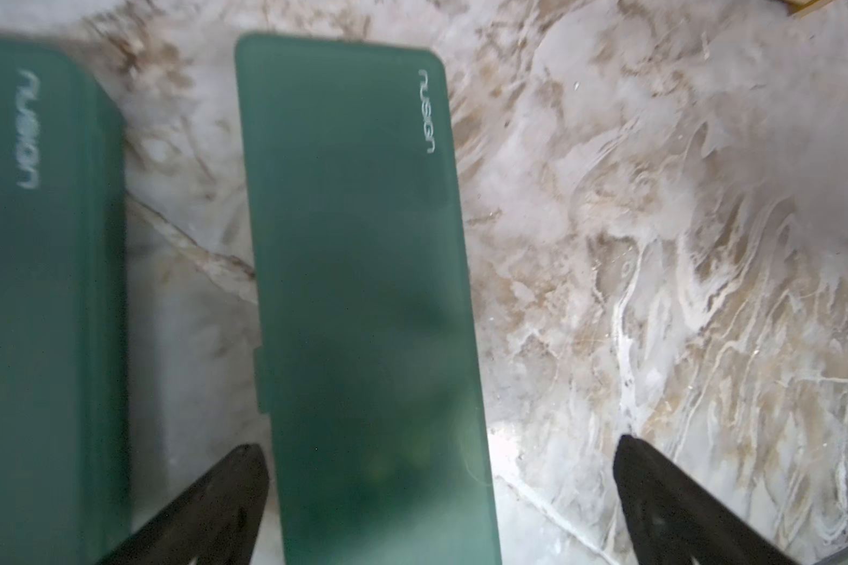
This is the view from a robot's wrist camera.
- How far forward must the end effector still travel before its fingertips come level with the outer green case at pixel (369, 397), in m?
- 0.020 m more.
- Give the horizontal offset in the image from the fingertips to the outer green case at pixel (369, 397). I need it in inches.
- 0.9 in to the left, more or less.
